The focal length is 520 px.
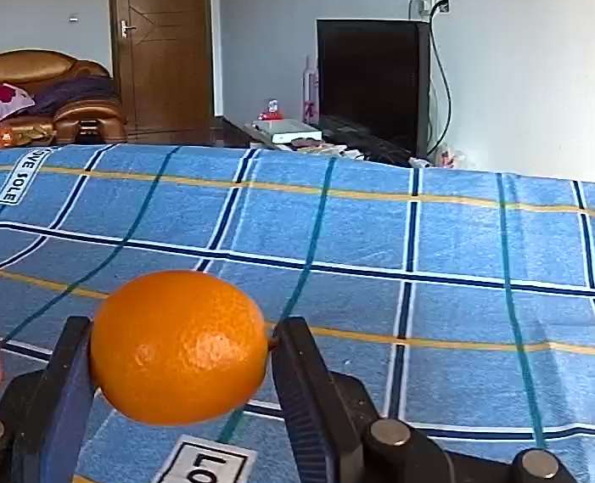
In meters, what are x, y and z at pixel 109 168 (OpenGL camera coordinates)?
(-0.183, 0.071, -0.484)

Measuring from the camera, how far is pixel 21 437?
72 millimetres

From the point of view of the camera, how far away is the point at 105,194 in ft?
1.516

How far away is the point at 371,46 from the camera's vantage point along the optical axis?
70.31 inches

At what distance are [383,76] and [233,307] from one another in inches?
69.59

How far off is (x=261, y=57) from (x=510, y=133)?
2.365 meters

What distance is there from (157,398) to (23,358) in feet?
0.722

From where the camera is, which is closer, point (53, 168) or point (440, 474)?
point (440, 474)

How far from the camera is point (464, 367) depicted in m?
0.293

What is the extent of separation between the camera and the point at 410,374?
28.8 cm

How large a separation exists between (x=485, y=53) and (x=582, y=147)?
0.460m

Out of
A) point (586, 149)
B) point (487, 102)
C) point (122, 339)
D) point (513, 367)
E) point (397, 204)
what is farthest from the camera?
point (487, 102)

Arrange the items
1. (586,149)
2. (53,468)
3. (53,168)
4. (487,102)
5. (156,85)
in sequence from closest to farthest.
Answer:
(53,468) → (53,168) → (586,149) → (487,102) → (156,85)

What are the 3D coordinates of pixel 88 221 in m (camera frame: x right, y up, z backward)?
(-0.187, 0.017, -0.444)

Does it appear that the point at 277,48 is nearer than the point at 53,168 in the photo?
No

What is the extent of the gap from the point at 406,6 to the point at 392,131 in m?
0.515

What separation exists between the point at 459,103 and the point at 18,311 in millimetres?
1614

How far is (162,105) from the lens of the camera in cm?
435.6

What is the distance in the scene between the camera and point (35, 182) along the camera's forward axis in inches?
18.89

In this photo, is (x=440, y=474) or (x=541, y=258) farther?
(x=541, y=258)

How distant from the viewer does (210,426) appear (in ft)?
0.795

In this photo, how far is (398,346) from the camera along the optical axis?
314mm

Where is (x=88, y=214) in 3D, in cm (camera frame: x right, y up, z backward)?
(-19.0, 2.4, -44.9)
